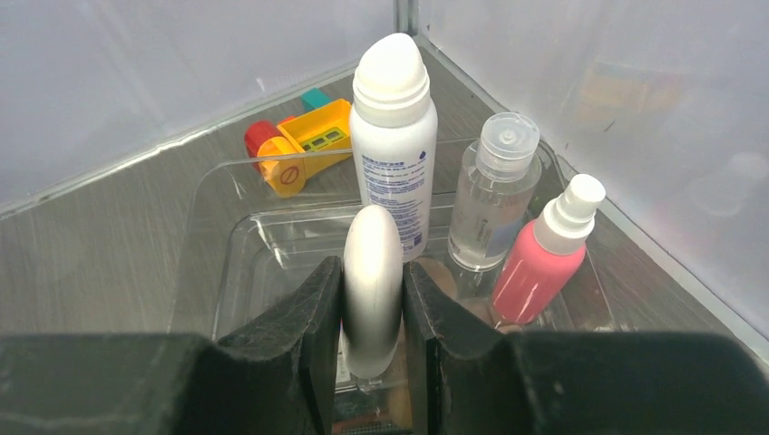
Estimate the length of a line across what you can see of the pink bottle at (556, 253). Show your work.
Actual span ≈ 3.2 cm
Edge pixels: (524, 226), (575, 270)
Span in the image = √((575 − 524)² + (270 − 226)²) = 67 px
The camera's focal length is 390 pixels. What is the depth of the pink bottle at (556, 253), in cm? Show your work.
Distance from the camera = focal length × actual span / span in the image = 390 × 3.2 / 67 = 18.6 cm
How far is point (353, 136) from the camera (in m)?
0.185
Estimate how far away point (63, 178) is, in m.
0.493
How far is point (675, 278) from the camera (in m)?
0.380
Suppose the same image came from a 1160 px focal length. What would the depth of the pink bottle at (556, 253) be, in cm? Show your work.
Distance from the camera = focal length × actual span / span in the image = 1160 × 3.2 / 67 = 55.4 cm
